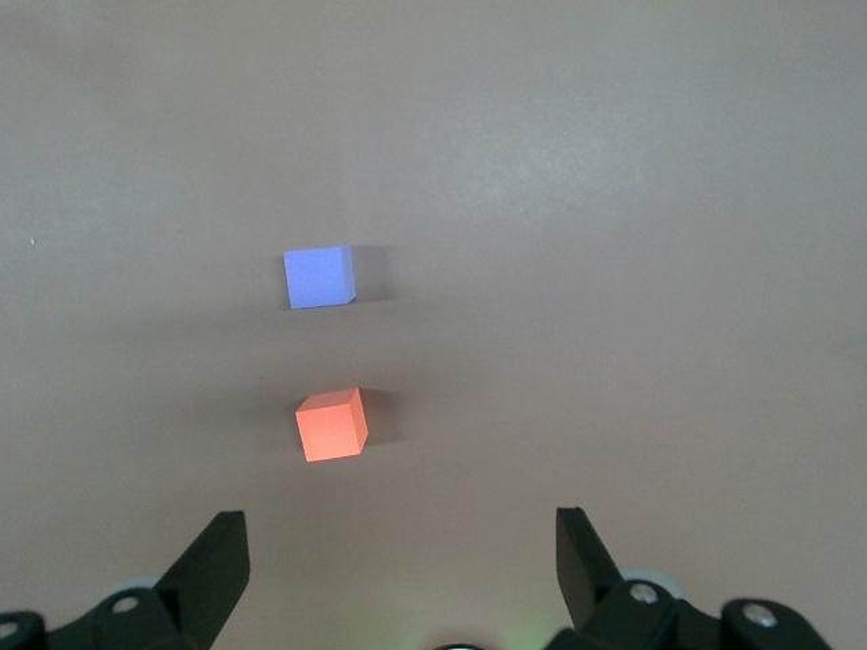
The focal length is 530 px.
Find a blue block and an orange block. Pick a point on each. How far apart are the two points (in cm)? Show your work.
Blue block: pixel (320, 278), depth ≈ 53.9 cm
Orange block: pixel (332, 423), depth ≈ 57.6 cm
Offset across the image ≈ 15.6 cm
Depth offset = 57.6 − 53.9 = 3.7 cm
Total distance = √(offset across the image² + depth offset²) = √(15.6² + 3.7²) = 16.0 cm
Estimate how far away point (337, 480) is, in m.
0.656
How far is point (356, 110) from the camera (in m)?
0.567
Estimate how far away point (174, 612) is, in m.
0.113
